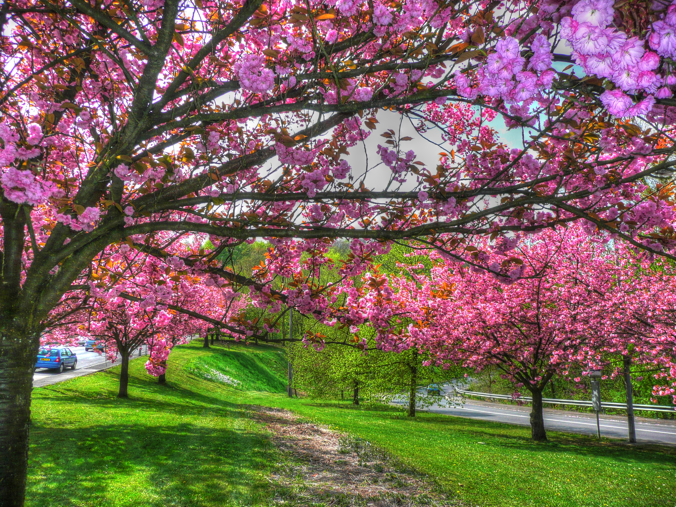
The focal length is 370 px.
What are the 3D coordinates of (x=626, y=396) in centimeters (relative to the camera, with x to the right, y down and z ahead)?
(1006, 497, 1284)

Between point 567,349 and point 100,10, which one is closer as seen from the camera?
point 100,10

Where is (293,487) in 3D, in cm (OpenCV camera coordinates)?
(-76, 398, 626)

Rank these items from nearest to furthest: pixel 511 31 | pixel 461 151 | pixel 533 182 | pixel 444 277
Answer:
pixel 511 31 → pixel 533 182 → pixel 461 151 → pixel 444 277

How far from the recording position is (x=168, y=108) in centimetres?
461

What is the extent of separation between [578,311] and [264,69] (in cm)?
1159

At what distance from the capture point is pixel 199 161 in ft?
13.5

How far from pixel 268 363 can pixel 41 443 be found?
36.1 metres

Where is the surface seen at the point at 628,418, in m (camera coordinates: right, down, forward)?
(10.23, 5.82, 12.98)

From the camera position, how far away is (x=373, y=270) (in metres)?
5.56

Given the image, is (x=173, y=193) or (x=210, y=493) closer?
(x=173, y=193)

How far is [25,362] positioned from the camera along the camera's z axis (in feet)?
10.6

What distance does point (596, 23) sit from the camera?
1437mm

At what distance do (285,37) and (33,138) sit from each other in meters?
2.12

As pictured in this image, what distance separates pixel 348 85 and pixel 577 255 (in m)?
11.2

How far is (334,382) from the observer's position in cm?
2448

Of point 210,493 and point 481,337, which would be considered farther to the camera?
point 481,337

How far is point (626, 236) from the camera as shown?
119 inches

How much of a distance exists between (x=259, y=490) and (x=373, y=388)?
1296 cm

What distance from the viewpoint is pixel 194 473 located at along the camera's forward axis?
6664 mm

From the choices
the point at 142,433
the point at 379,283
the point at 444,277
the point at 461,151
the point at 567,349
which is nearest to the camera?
the point at 461,151

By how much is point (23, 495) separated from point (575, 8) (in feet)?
16.7

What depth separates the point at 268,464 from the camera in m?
7.50
